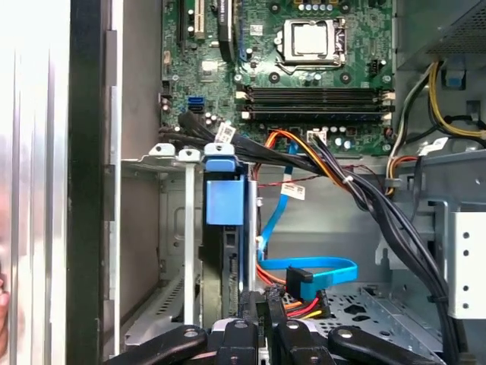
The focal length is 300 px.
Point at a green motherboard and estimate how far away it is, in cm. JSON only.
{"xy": [298, 51], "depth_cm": 31.1}
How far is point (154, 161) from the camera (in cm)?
19.7
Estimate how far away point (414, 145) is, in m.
0.322
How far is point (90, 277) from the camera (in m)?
0.163
